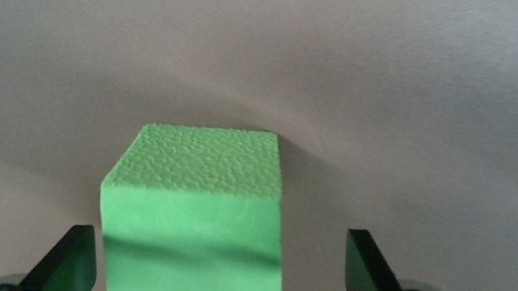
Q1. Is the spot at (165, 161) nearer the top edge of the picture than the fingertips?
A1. yes

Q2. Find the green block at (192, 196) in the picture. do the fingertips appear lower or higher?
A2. lower

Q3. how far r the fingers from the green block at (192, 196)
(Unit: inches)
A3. 1.6

